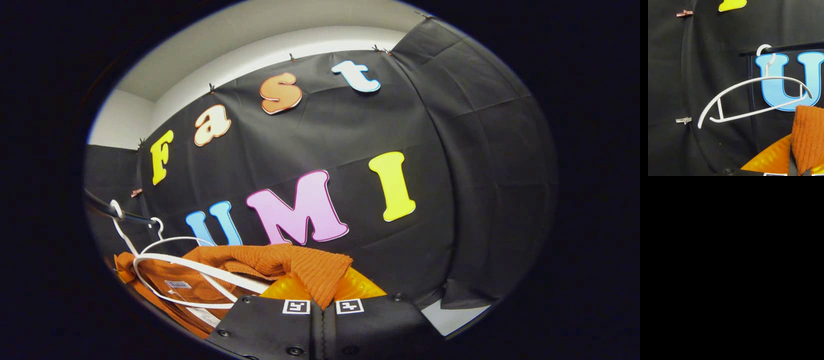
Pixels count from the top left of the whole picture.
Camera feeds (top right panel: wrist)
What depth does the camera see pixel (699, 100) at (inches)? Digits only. 34.4
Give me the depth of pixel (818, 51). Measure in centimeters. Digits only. 53.1
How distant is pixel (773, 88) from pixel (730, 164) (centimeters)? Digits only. 69.8
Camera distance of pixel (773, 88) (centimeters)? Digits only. 65.1
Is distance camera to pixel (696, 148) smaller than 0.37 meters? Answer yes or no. No.
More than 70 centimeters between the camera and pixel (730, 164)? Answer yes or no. Yes.
